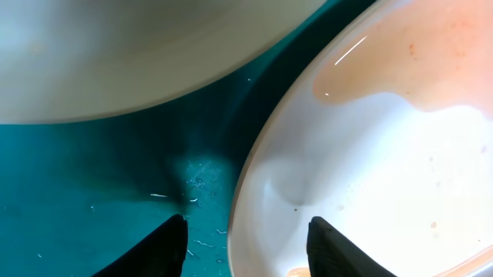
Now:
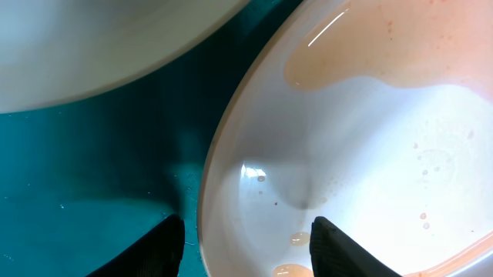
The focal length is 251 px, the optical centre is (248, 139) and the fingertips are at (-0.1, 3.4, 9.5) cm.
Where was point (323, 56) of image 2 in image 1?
[348, 73]
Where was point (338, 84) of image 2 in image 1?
[364, 98]
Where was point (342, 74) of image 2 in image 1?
[367, 88]
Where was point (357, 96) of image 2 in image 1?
[377, 110]
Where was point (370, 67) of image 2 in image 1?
[394, 84]
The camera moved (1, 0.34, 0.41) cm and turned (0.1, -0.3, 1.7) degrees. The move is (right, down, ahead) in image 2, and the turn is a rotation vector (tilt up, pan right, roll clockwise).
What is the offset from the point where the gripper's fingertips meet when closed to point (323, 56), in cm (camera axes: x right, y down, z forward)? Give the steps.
Same point in image 1: (348, 73)
Lens distortion: small
Without the rotation = (348, 73) rotated by (-0.1, 0.3, -1.7) degrees = (347, 70)
Shift in x = 347 − 323 = 24 px
Pixels from centre = 347 − 248 = 99 px
Depth = (focal length × move right − pixels from centre × move ahead) / shift = (251 × 1 − 99 × 0.41) / 24 = (251 − 40.59) / 24 = 210.41 / 24 = 8.8 cm
Right of the camera = (x − centre x) × depth / focal length = (323 − 248) × 8.8 / 251 = 2.6 cm
Down from the camera = (y − centre y) × depth / focal length = (56 − 139) × 8.8 / 251 = -2.9 cm
Offset = (right, down, depth) − fingertips = (2.6, -2.9, 8.8) − (-0.1, 3.4, 9.5) = (2.7, -6.3, -0.7) cm
If I closed now, would that point be between the fingertips? no
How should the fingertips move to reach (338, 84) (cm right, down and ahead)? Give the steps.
Same point in image 1: (364, 98)
Lens distortion: small
Without the rotation = (364, 98) rotated by (-0.1, 0.3, -1.7) degrees = (364, 95)
Shift in x = 364 − 338 = 26 px
Pixels from centre = 364 − 248 = 116 px
Depth = (focal length × move right − pixels from centre × move ahead) / shift = (251 × 1 − 116 × 0.41) / 26 = (251 − 47.56) / 26 = 203.44 / 26 = 7.8 cm
Right of the camera = (x − centre x) × depth / focal length = (338 − 248) × 7.8 / 251 = 2.8 cm
Down from the camera = (y − centre y) × depth / focal length = (84 − 139) × 7.8 / 251 = -1.7 cm
Offset = (right, down, depth) − fingertips = (2.8, -1.7, 7.8) − (-0.1, 3.4, 9.5) = (2.9, -5.1, -1.7) cm
If I closed now, would that point be between the fingertips? no
